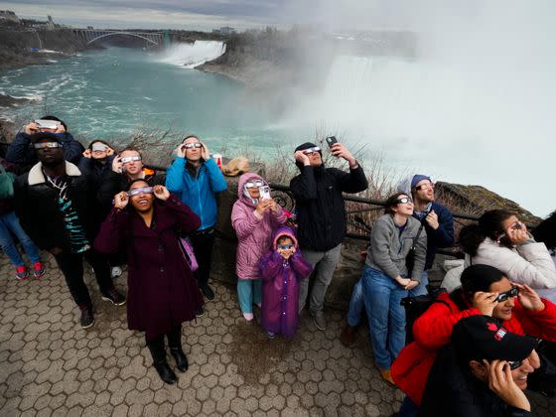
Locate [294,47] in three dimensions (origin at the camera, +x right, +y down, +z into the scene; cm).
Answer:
(341, -3408, 6272)

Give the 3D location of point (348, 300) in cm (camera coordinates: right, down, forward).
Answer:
(96, 124, 402)

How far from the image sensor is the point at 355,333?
3732 millimetres

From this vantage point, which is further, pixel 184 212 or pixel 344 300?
pixel 344 300

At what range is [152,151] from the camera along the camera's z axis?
30.3 feet

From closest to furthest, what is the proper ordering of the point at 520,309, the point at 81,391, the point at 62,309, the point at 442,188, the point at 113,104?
1. the point at 520,309
2. the point at 81,391
3. the point at 62,309
4. the point at 442,188
5. the point at 113,104

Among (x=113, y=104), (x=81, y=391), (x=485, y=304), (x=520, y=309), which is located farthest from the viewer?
(x=113, y=104)

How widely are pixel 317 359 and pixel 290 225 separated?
159cm

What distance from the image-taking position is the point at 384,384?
10.8 ft

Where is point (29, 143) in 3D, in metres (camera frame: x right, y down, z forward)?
(-3.14, -0.82, 3.67)

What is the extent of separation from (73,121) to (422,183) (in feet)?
124

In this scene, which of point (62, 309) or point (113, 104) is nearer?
point (62, 309)

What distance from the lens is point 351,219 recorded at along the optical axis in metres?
5.09

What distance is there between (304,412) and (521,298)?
220cm

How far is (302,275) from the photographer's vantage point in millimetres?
3280

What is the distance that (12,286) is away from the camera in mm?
4129

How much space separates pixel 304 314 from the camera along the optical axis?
400cm

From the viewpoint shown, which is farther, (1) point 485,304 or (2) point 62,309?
(2) point 62,309

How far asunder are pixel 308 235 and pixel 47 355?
10.5 ft

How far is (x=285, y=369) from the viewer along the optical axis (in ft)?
10.9

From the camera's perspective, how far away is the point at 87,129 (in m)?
28.7

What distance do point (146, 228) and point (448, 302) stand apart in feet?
7.95

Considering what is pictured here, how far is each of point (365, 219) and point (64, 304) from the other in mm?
4819
